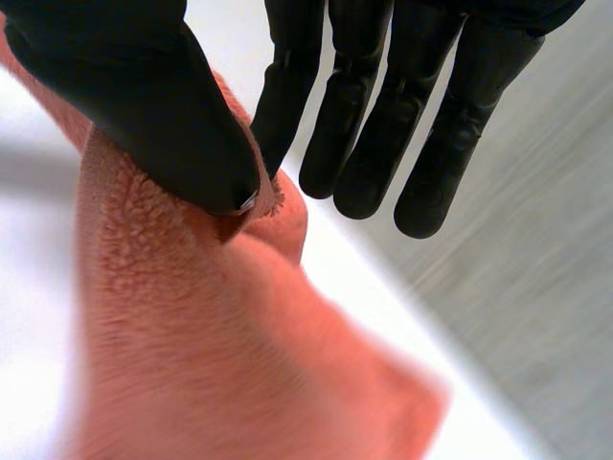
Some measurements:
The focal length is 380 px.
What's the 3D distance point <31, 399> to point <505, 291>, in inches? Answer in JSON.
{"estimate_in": 21.7}
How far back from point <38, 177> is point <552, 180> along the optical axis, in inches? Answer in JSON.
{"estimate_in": 5.4}
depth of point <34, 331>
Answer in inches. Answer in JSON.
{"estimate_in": 10.2}
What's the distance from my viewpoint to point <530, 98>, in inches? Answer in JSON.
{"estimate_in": 21.6}
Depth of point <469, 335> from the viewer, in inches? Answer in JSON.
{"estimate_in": 22.1}
